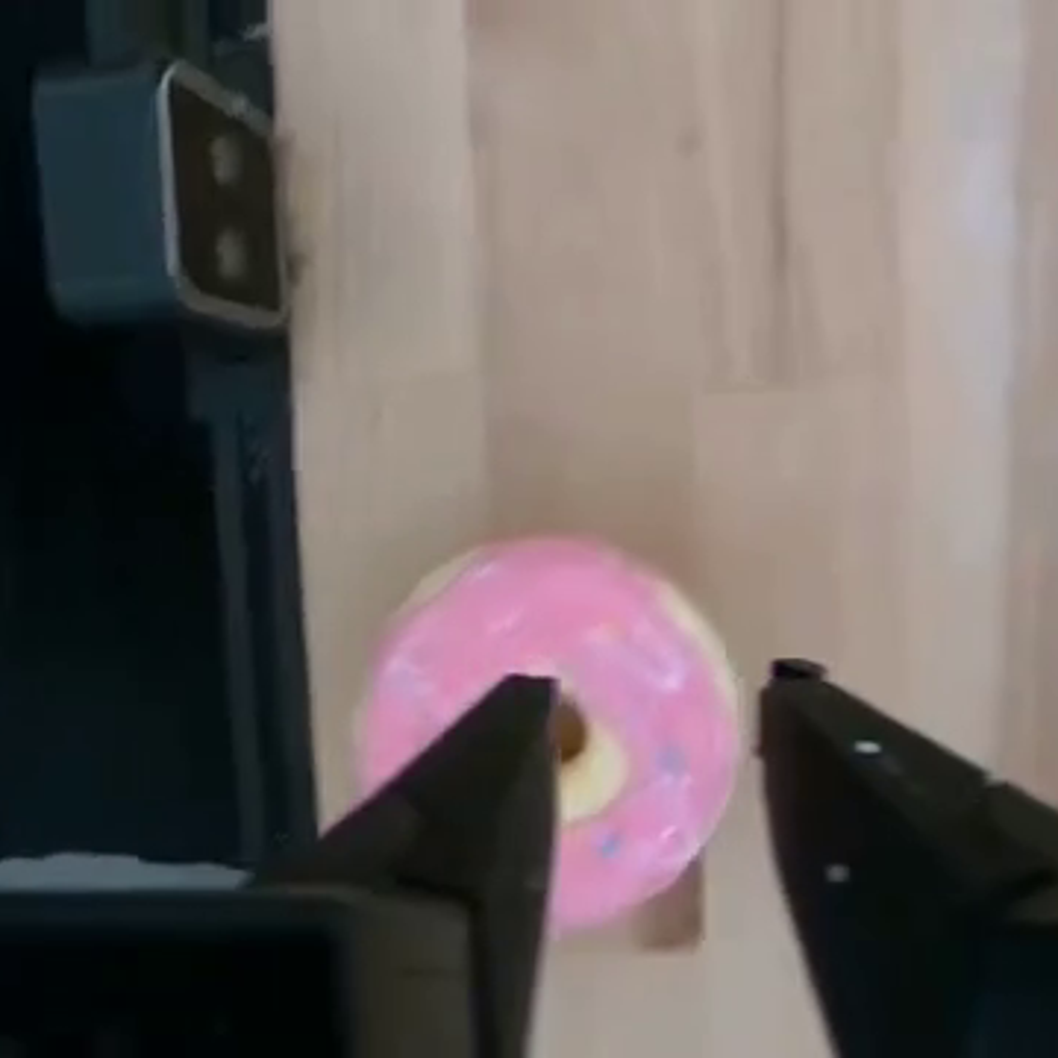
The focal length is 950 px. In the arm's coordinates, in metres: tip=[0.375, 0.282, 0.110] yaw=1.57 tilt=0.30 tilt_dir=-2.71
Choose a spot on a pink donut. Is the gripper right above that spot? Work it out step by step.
Pink donut: pixel (545, 606)
Going straight down, the gripper lands at: (673, 582)
Error right in the image ≈ -0.026 m
Error up in the image ≈ -0.004 m
Image right, in the arm's axes = (cos(yaw), sin(yaw)) = (cos(1.57), sin(1.57)) = (0.001, 1.000)
Image up, in the arm's axes = (-sin(yaw), cos(yaw)) = (-1.000, 0.001)
Move = error right × image right + error up × image up = -0.026 × (0.001, 1.000) + (-0.004) × (-1.000, 0.001) = (0.004, -0.026) m
Goal = tip + move = (0.375, 0.282) + (0.004, -0.026) = (0.379, 0.256) m
Length of the move = √(0.004² + (-0.026)²) = 0.026 m
Lined up (within 0.02 m)? 0.026 ≥ 0.02, so no
